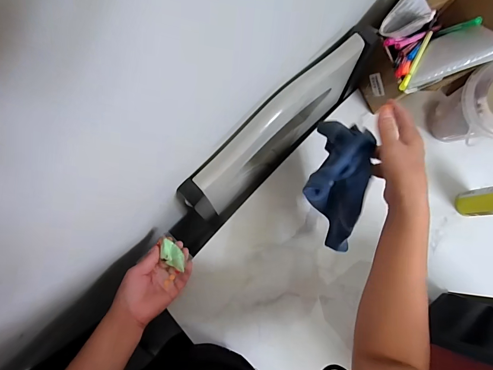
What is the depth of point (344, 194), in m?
0.404
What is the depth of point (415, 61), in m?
0.496
